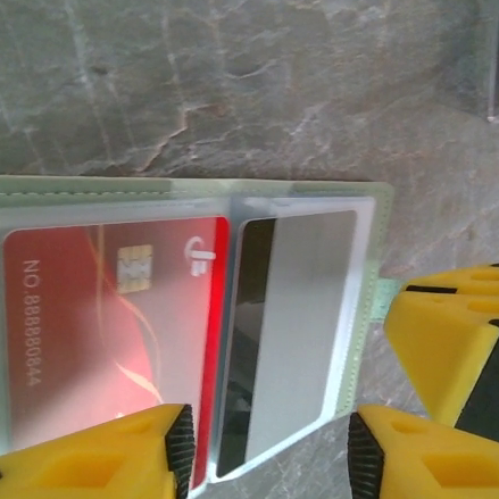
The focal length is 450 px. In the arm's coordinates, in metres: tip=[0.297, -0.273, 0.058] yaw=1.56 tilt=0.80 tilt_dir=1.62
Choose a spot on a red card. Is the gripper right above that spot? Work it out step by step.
Red card: pixel (101, 338)
Going straight down, the gripper lands at: (177, 358)
Gap right in the picture ≈ -0.018 m
Gap up in the picture ≈ 0.014 m
Picture right, in the arm's axes = (cos(yaw), sin(yaw)) = (cos(1.56), sin(1.56)) = (0.011, 1.000)
Picture up, in the arm's axes = (-sin(yaw), cos(yaw)) = (-1.000, 0.011)
Move = gap right × picture right + gap up × picture up = -0.018 × (0.011, 1.000) + 0.014 × (-1.000, 0.011) = (-0.014, -0.018) m
New position = tip + move = (0.297, -0.273) + (-0.014, -0.018) = (0.283, -0.291) m
Distance to move = √((-0.014)² + (-0.018)²) = 0.023 m
Lined up (within 0.02 m)? 0.023 ≥ 0.02, so no
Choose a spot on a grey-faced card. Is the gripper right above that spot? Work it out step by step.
Grey-faced card: pixel (300, 321)
Going straight down, the gripper lands at: (177, 358)
Gap right in the picture ≈ 0.049 m
Gap up in the picture ≈ -0.011 m, after correcting for the viewing angle (in raw pixels, the point is above the landing spot)
Picture right, in the arm's axes = (cos(yaw), sin(yaw)) = (cos(1.56), sin(1.56)) = (0.011, 1.000)
Picture up, in the arm's axes = (-sin(yaw), cos(yaw)) = (-1.000, 0.011)
Move = gap right × picture right + gap up × picture up = 0.049 × (0.011, 1.000) + (-0.011) × (-1.000, 0.011) = (0.012, 0.049) m
New position = tip + move = (0.297, -0.273) + (0.012, 0.049) = (0.309, -0.224) m
Distance to move = √(0.012² + 0.049²) = 0.050 m
Lined up (within 0.02 m)? 0.050 ≥ 0.02, so no
